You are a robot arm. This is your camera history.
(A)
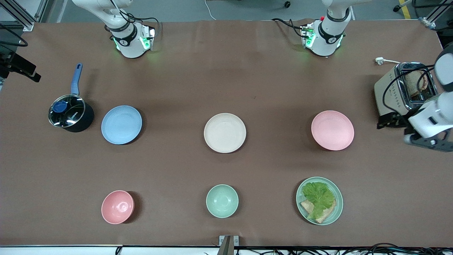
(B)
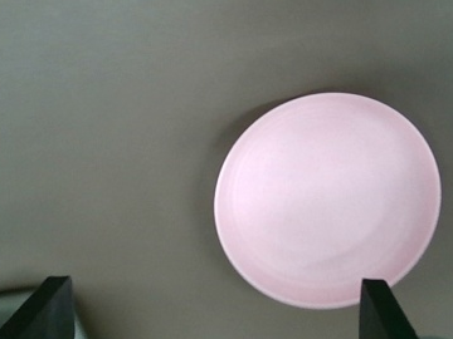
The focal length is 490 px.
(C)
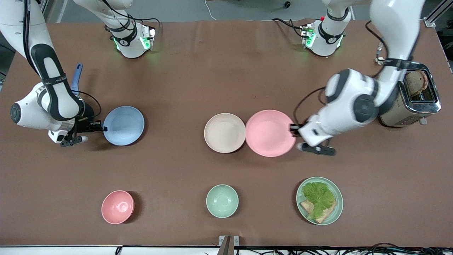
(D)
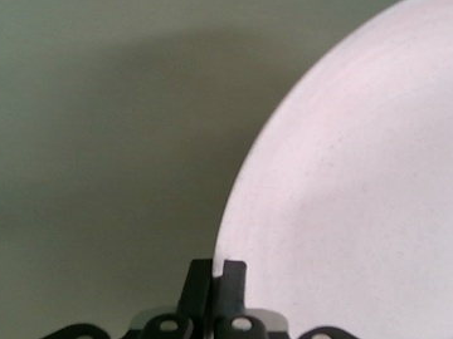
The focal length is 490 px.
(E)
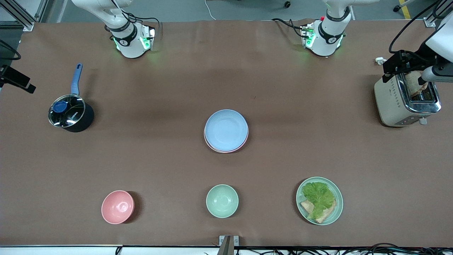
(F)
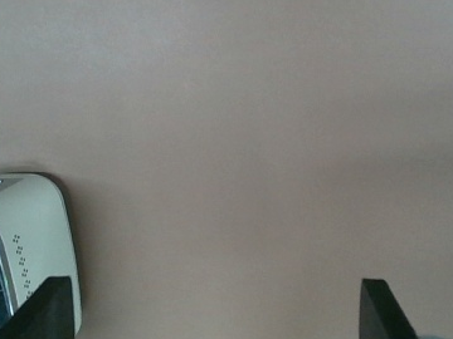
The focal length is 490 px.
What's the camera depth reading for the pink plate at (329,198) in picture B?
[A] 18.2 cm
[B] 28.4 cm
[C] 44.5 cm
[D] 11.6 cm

[C] 44.5 cm

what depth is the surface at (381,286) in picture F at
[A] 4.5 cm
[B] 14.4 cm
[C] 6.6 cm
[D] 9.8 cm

[B] 14.4 cm

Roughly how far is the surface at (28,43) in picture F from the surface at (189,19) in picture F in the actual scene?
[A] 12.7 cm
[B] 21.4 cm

[B] 21.4 cm

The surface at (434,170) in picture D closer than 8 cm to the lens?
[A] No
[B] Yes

[A] No

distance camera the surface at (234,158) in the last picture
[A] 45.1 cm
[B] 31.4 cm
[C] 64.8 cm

[C] 64.8 cm

